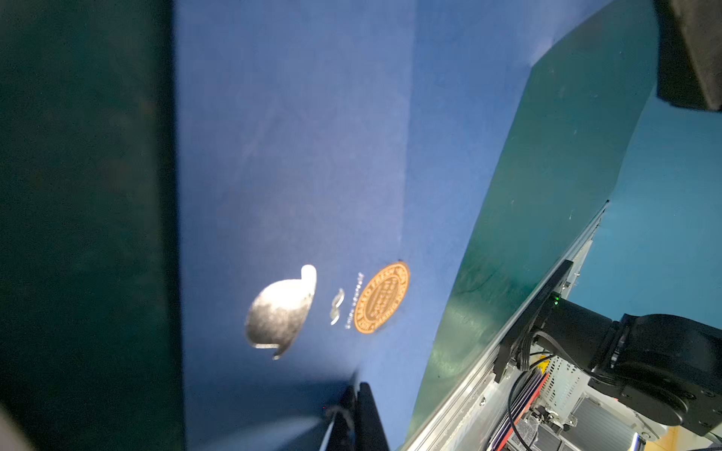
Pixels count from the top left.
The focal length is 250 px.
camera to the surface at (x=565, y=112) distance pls 13.4 cm
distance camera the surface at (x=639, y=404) 23.8 cm
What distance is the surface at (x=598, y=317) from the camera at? 29.1 cm
